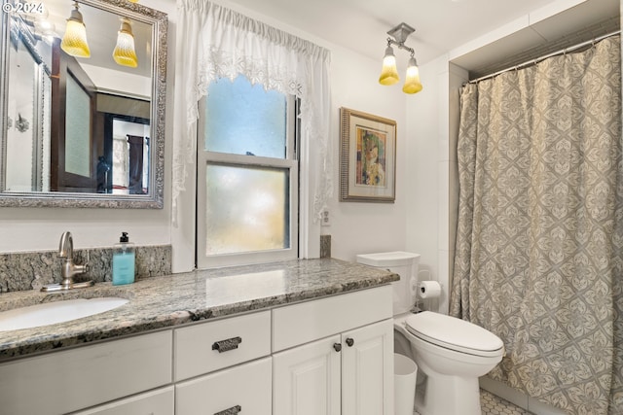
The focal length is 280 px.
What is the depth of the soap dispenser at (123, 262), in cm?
112.3
